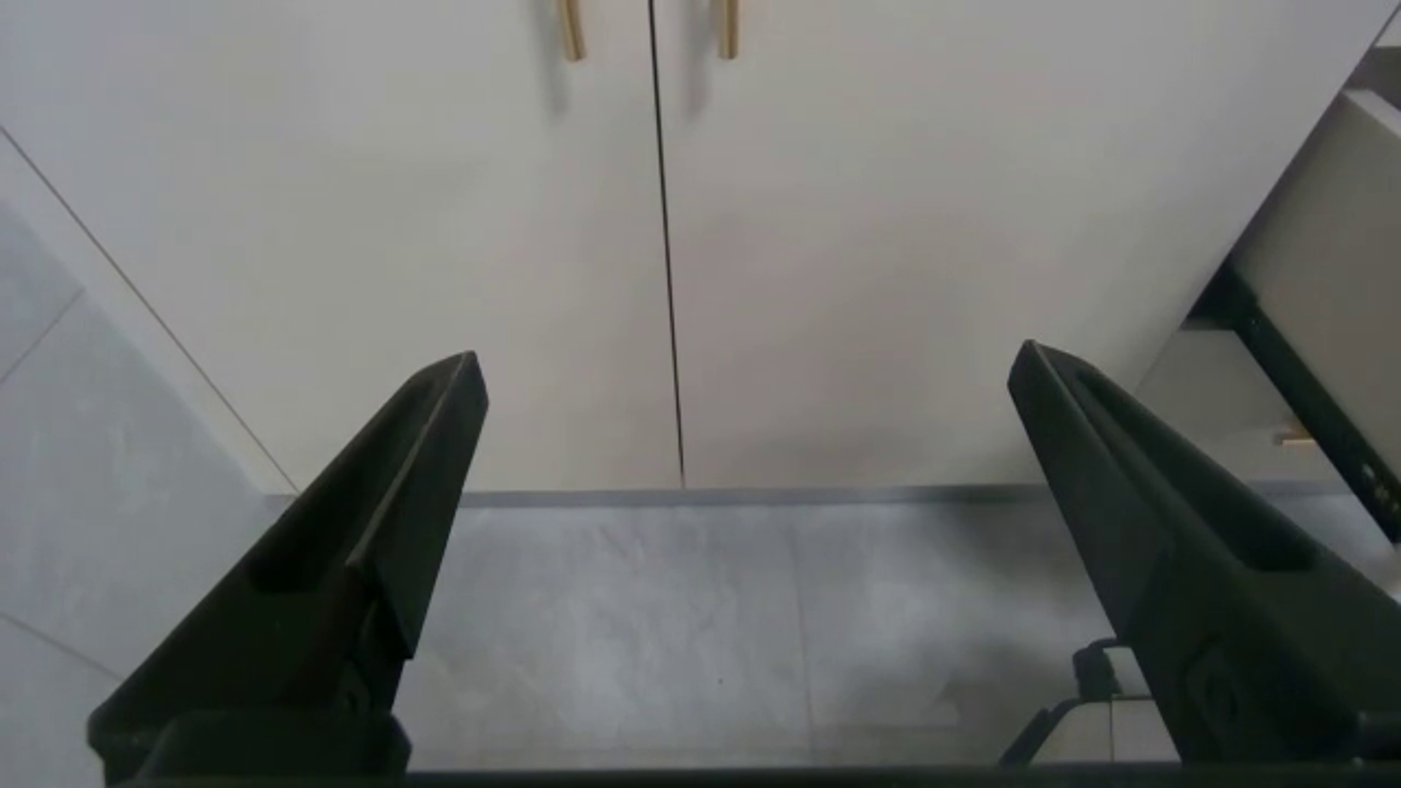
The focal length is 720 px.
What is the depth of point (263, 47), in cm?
37.5
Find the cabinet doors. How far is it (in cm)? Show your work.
Pixel: (657, 263)
Endpoints: (99, 246), (664, 246)
Size in pixels = 664 - 99 = 565 px
True size ≈ 37.6 cm
Distance = focal length × true size / size in pixels = 720 × 37.6 / 565 = 47.9 cm
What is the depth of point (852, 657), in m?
0.697
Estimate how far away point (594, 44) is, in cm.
37.5
